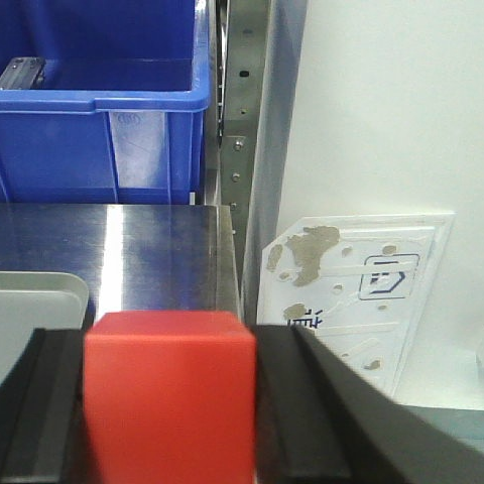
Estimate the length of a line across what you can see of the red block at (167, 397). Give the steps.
True size ≈ 3.2 cm
Edge pixels: (84, 397), (254, 397)
Size in pixels = 254 − 84 = 170 px
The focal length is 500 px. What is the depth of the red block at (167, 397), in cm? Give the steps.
Depth = focal length × true size / size in pixels = 500 × 3.2 / 170 = 9.4 cm
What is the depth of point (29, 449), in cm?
7.6
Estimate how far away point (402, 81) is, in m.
0.71
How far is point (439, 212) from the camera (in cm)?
84.5
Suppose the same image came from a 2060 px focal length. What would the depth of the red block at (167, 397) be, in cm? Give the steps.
Depth = focal length × true size / size in pixels = 2060 × 3.2 / 170 = 38.8 cm
